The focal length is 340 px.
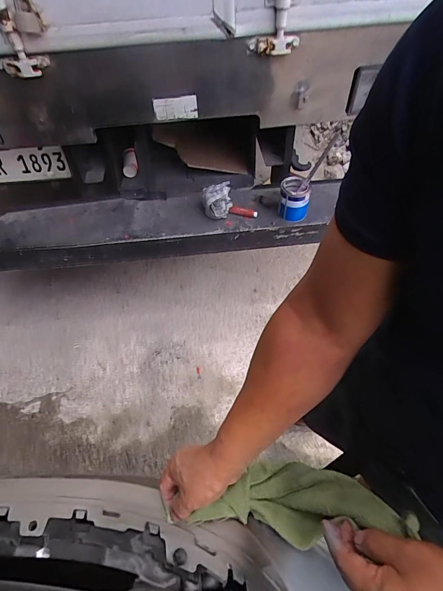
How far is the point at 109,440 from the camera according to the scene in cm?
122.9

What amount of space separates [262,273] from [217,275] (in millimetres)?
211

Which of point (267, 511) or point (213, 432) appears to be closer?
point (267, 511)

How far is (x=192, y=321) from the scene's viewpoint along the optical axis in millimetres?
1486

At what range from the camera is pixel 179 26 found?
0.920 m

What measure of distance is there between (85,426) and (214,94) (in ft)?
3.892

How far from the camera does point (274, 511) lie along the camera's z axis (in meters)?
0.482

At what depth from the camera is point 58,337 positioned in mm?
1463

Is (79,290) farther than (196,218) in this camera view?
Yes

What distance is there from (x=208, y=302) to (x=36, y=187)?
2.703 ft

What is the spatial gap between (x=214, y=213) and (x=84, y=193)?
1.574 feet

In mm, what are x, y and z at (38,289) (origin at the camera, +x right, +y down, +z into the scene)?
(-844, -26, 1589)

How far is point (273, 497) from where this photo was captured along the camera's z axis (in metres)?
0.486

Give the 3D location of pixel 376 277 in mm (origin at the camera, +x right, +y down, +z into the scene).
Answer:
(138, -16, 307)

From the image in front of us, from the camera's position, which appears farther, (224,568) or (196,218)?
(196,218)

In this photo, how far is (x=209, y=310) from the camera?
151.1cm

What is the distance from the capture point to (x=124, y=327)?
147.6cm

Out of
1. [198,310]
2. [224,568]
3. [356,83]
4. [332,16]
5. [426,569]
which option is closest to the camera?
[426,569]

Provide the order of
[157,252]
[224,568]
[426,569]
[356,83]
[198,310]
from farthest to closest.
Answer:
1. [198,310]
2. [157,252]
3. [356,83]
4. [224,568]
5. [426,569]

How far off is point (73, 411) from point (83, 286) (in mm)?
582

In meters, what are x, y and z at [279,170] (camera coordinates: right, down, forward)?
(0.217, -0.464, 1.279)

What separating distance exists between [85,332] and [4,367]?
330 millimetres

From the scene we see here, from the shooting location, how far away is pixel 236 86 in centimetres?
98.1
